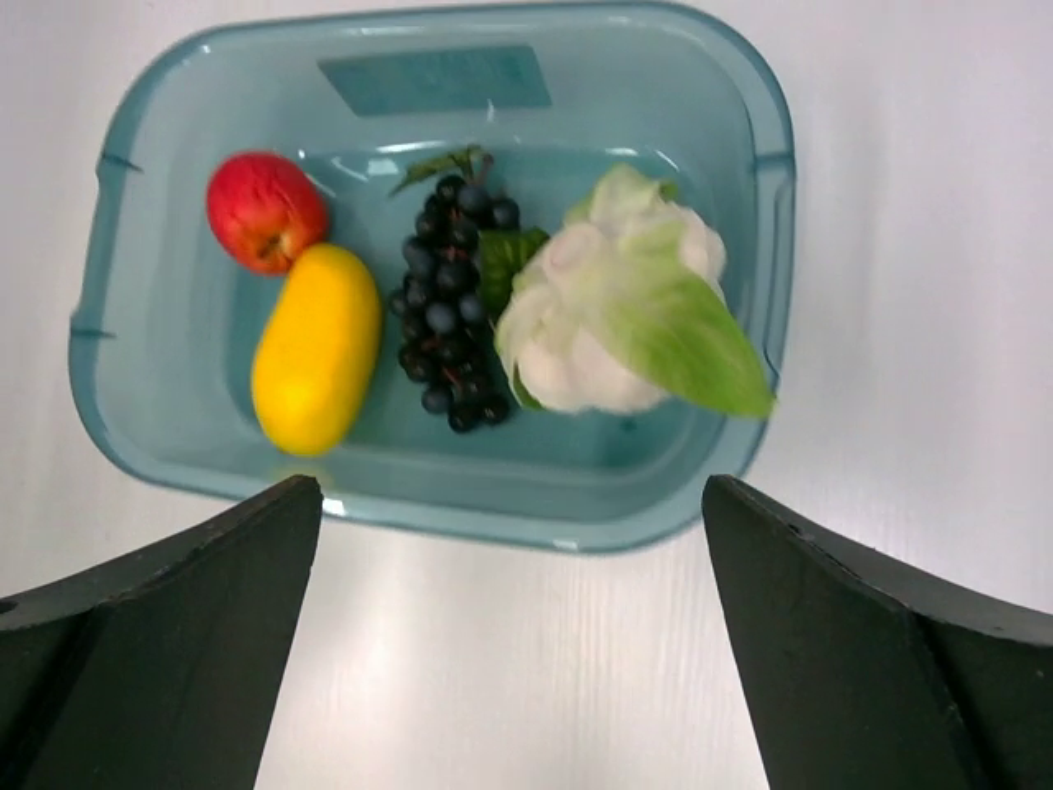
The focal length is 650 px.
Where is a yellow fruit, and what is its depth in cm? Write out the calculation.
Pixel: (320, 344)
Opposite edges: (284, 451), (350, 254)
Apparent size = sqrt((350 - 284)^2 + (451 - 254)^2) = 208 px
True size: about 11.7 cm
Distance = focal length * true size / apparent size = 650 * 11.7 / 208 = 36.6 cm
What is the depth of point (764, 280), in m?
0.266
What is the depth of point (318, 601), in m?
0.387
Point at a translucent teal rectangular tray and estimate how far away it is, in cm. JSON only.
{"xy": [568, 91], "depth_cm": 33.8}
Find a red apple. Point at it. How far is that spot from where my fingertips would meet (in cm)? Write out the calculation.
Where the fingertips would meet: pixel (510, 488), depth: about 14.9 cm
Red apple: pixel (265, 209), depth: about 35.6 cm
Ahead = object depth - fingertip depth = 35.6 - 14.9 = 20.7 cm
Right of the fingertips: about -14.1 cm
Down from the fingertips: about -12.6 cm
Distance = sqrt(ahead^2 + right^2 + down^2) = sqrt(20.7^2 + (-14.1)^2 + (-12.6)^2) = 28.0 cm
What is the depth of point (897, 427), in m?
0.319
